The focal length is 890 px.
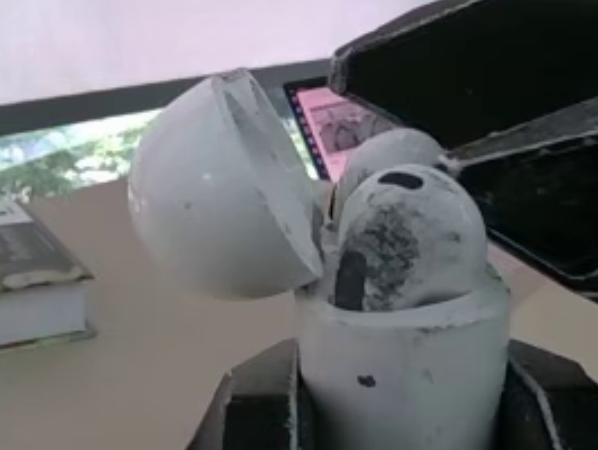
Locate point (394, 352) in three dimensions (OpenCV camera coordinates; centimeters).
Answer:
(0.8, 1.1, 7.5)

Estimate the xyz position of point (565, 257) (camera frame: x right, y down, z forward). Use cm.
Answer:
(2.8, 0.3, 9.1)

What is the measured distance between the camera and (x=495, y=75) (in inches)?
5.49

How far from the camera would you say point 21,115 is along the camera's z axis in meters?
0.81

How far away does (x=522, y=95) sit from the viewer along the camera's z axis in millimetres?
141

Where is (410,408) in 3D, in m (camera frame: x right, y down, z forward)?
(0.010, 0.016, 0.076)

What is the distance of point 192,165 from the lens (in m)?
0.08

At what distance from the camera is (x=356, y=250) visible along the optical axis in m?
0.08

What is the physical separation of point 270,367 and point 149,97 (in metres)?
0.85

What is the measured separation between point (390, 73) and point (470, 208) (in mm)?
61

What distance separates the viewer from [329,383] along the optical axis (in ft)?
0.26

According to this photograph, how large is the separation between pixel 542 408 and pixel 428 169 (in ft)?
0.08

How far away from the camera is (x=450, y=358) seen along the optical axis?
0.07 metres

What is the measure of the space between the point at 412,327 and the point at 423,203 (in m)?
0.01

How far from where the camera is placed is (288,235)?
0.08 m

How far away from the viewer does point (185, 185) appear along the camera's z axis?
79 mm

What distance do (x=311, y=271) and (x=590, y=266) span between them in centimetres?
3.1
